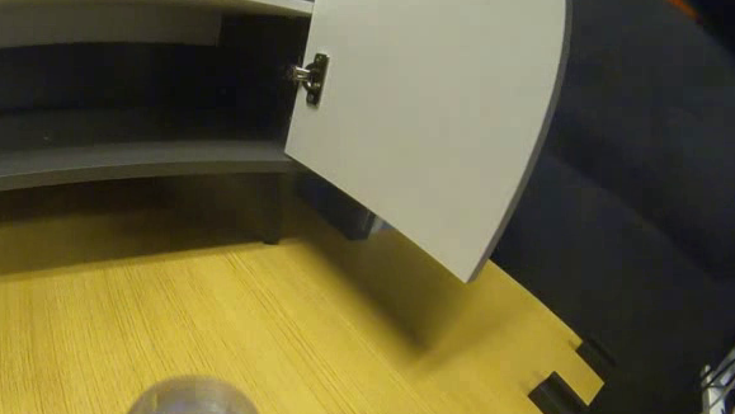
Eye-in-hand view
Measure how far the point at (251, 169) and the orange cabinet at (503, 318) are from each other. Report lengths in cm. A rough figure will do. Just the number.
No orange cabinet visible.
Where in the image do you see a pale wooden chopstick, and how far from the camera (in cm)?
Not visible.
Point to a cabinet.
(69, 159)
